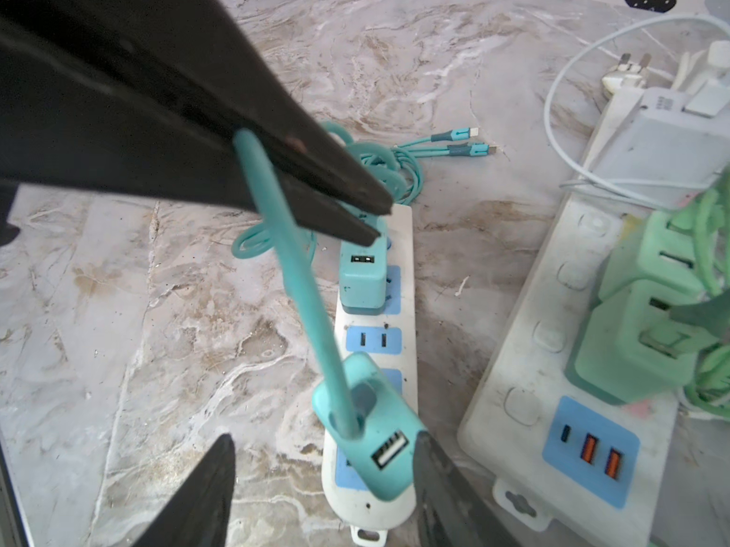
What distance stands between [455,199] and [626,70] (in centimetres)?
18.4

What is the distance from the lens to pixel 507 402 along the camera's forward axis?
17.8 centimetres

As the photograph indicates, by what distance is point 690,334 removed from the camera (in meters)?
0.127

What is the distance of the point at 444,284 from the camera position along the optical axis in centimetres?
24.6

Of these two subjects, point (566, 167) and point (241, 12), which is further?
point (241, 12)

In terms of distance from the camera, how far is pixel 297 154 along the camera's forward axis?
5.9 cm

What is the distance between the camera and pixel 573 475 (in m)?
0.163

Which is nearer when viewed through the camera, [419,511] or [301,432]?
[419,511]

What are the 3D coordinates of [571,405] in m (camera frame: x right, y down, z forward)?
(0.102, 0.062, 0.177)

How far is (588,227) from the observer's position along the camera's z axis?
0.223 m

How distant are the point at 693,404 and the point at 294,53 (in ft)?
1.575

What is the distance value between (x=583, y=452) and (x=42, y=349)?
38.0 centimetres

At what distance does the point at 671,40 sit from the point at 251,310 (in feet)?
1.568

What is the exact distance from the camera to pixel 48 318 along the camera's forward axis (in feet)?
0.810

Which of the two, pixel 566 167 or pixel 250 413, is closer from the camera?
pixel 250 413

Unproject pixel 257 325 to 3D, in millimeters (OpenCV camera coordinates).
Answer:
(-84, 37, 235)

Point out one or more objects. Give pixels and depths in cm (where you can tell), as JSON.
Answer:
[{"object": "mint plugs", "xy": [632, 350], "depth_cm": 14.3}, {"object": "marble table", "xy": [172, 305], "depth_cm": 24.7}, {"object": "teal cable", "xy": [303, 291]}, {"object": "seated teal plug", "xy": [362, 282], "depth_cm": 17.2}, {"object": "white charger", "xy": [667, 144], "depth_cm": 20.0}, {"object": "tilted teal plug", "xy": [392, 427], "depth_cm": 10.6}]

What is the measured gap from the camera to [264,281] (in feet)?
0.830
